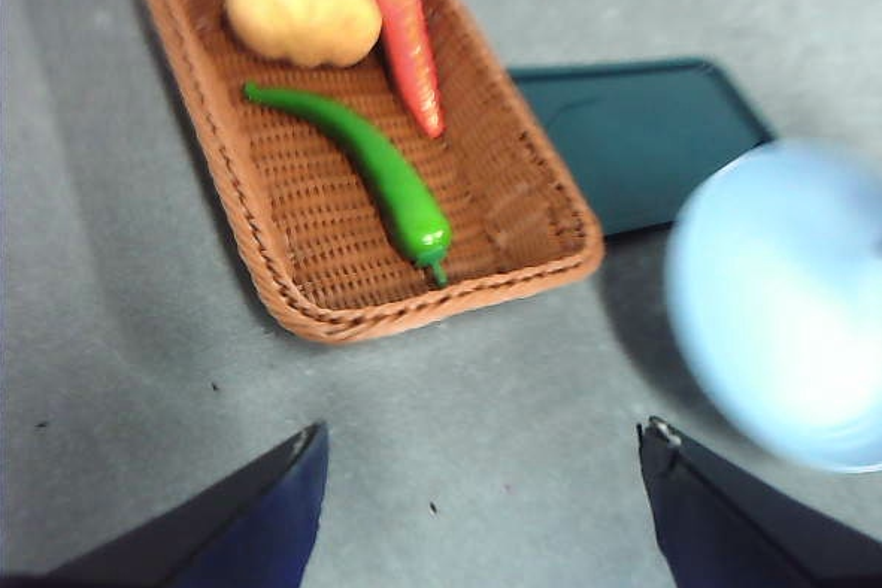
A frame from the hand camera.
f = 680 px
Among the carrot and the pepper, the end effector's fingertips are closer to the pepper.
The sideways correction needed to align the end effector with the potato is 108mm left.
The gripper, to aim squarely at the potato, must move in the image up.
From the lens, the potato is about 400mm away.
